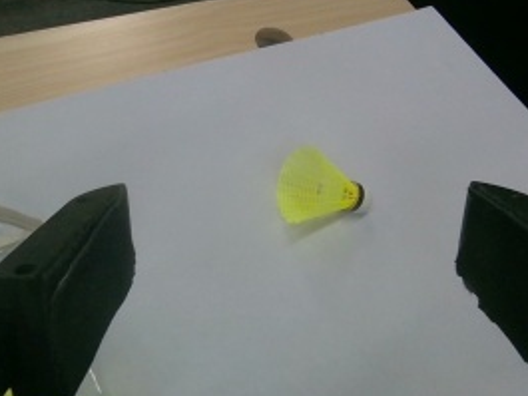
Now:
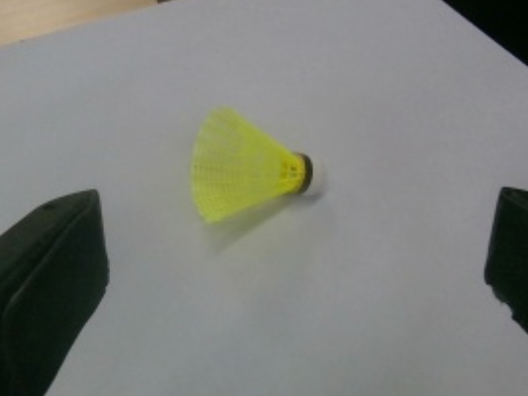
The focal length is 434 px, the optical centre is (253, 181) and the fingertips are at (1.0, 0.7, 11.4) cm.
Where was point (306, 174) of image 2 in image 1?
[359, 198]
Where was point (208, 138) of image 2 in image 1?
[292, 163]
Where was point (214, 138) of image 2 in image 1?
[296, 163]
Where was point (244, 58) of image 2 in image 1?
[320, 101]
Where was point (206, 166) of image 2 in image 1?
[289, 182]
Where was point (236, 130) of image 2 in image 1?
[313, 160]
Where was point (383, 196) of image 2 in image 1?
[412, 219]
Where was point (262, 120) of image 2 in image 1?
[329, 152]
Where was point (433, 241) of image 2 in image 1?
[443, 257]
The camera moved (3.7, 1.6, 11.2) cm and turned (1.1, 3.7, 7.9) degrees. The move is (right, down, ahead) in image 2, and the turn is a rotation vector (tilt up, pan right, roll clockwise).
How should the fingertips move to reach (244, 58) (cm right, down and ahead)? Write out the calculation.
Match in image 1: (320, 101)
Lens distortion: small
Corrected for the turn = (320, 101) rotated by (-1.1, -3.7, -7.9) degrees = (281, 104)
Disparity in y = 104 - 58 = 46 px
Pixels from centre = 104 - 181 = -77 px
Depth = (focal length * move down - pixels from centre * move ahead) / disparity = (434 * 1.6 - (-77) * 11.2) / 46 = (694.4 - (-862.4)) / 46 = 1556.8 / 46 = 33.8 cm
Right of the camera = (x - centre x) * depth / focal length = (244 - 253) * 33.8 / 434 = -0.7 cm
Down from the camera = (y - centre y) * depth / focal length = (58 - 181) * 33.8 / 434 = -9.6 cm
From the fingertips = (right, down, depth) - fingertips = (-0.7, -9.6, 33.8) - (1.0, 0.7, 11.4) = (-1.7, -10.3, 22.4) cm
Is that point where the fingertips would close? no
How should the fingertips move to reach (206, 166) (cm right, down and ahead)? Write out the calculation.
Match in image 1: (289, 182)
Lens distortion: small
Corrected for the turn = (289, 182) rotated by (-1.1, -3.7, -7.9) degrees = (261, 187)
Disparity in x = 261 - 206 = 55 px
Pixels from centre = 261 - 253 = 8 px
Depth = (focal length * move right - pixels from centre * move ahead) / disparity = (434 * 3.7 - 8 * 11.2) / 55 = (1605.8 - 89.6) / 55 = 1516.2 / 55 = 27.6 cm
Right of the camera = (x - centre x) * depth / focal length = (206 - 253) * 27.6 / 434 = -3.0 cm
Down from the camera = (y - centre y) * depth / focal length = (166 - 181) * 27.6 / 434 = -1.0 cm
From the fingertips = (right, down, depth) - fingertips = (-3.0, -1.0, 27.6) - (1.0, 0.7, 11.4) = (-4.0, -1.7, 16.2) cm
Is that point where the fingertips would close? no
